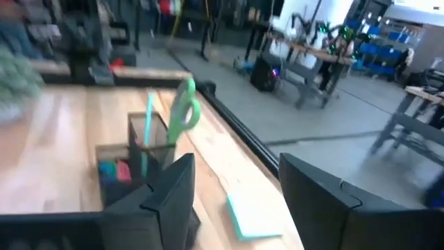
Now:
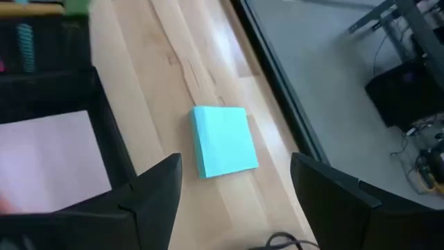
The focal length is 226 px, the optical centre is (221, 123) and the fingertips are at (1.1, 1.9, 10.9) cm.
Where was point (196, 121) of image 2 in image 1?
[231, 205]
